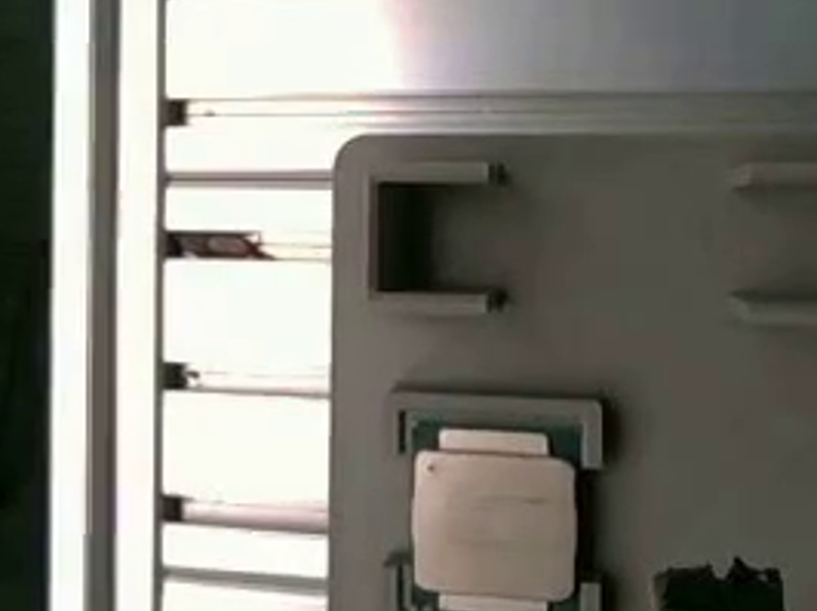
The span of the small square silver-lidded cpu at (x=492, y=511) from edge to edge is 4.1 centimetres.
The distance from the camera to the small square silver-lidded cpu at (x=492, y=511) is 31.3 centimetres.
